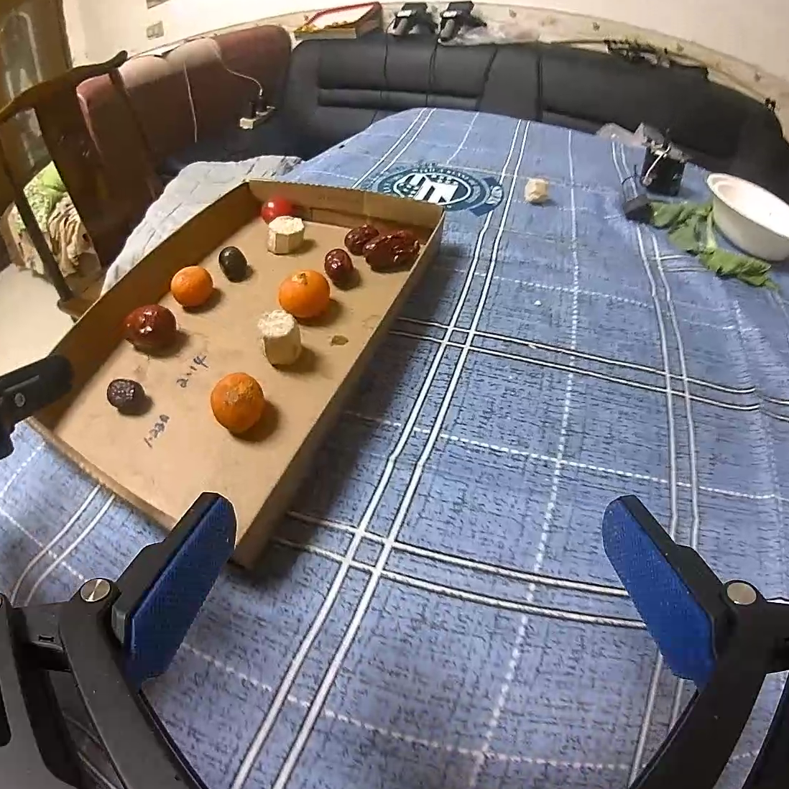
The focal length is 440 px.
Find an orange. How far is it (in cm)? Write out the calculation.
Location: (304, 292)
Opposite edges: (278, 294), (329, 294)
Size in the image = 329 - 278 = 51 px
Actual size: about 3.4 cm
Distance = focal length * actual size / size in the image = 440 * 3.4 / 51 = 29.3 cm
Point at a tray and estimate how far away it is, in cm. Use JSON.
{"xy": [172, 452], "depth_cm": 21.9}
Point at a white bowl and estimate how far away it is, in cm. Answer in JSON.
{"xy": [751, 218], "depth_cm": 34.2}
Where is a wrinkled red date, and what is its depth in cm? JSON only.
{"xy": [356, 241], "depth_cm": 34.1}
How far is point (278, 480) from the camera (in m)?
0.176
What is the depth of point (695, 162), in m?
1.017
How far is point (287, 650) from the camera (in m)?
0.153
